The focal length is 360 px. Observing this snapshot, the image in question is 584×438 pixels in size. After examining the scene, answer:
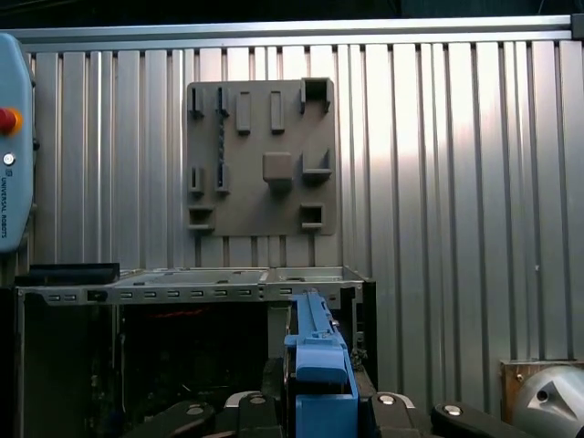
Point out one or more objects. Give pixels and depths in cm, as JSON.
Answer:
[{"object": "disk", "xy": [318, 361], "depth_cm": 12.4}]

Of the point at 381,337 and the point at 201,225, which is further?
the point at 381,337

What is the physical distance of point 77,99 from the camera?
0.513 m

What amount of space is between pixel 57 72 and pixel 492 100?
62.4 cm

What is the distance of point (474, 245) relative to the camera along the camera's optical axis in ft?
1.642

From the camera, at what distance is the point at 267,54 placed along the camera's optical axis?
1.684 feet

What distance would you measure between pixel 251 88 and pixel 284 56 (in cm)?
6.9

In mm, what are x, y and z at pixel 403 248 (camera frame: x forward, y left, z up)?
(501, -155, -35)

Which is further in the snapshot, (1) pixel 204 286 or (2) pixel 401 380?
(2) pixel 401 380

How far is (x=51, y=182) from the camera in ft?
1.668

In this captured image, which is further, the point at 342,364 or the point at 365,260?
the point at 365,260

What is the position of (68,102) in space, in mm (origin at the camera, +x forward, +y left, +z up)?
(513, 320, 173)

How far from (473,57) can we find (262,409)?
572 mm

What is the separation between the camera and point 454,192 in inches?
19.81

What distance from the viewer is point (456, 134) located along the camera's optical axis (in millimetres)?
506

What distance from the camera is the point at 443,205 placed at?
19.79 inches

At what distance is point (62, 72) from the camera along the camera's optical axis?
517 mm

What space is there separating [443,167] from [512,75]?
0.545 feet
